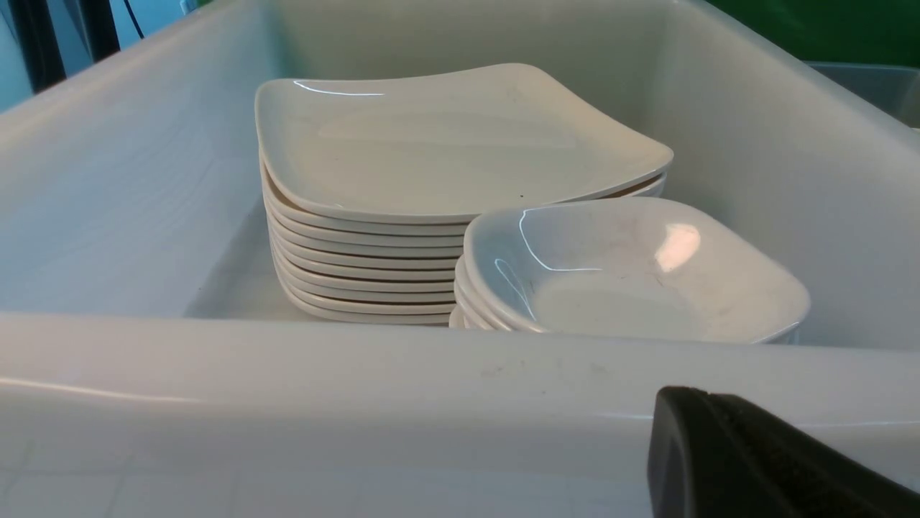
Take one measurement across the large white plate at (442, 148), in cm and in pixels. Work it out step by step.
Real size: about 24.6 cm
Opposite edges: (265, 158), (637, 133)
Size in pixels = sqrt((637 - 265)^2 + (158 - 133)^2) = 373 px
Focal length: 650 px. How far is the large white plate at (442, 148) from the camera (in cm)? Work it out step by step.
Depth = focal length * real size / size in pixels = 650 * 24.6 / 373 = 42.9 cm
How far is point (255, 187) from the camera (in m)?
0.539
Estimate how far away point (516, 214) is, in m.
0.313
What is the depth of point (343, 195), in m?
0.404
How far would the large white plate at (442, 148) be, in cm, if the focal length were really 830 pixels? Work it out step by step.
Depth = focal length * real size / size in pixels = 830 * 24.6 / 373 = 54.7 cm
